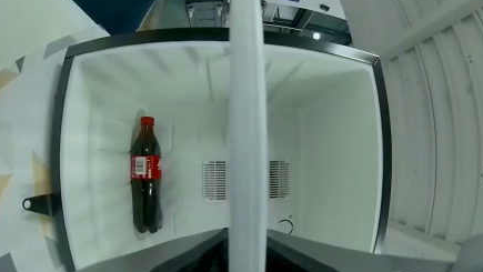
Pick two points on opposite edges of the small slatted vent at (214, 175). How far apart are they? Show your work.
Real size ≈ 8.5 cm
Opposite edges: (214, 161), (214, 199)
Size in the image = 199 - 161 = 38 px
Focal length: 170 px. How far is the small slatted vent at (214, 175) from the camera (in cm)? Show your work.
Depth = focal length × real size / size in the image = 170 × 8.5 / 38 = 38.0 cm
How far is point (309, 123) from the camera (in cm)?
34.2
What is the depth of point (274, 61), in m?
0.20
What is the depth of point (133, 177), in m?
0.30
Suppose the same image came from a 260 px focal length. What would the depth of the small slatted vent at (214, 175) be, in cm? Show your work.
Depth = focal length × real size / size in the image = 260 × 8.5 / 38 = 58.2 cm
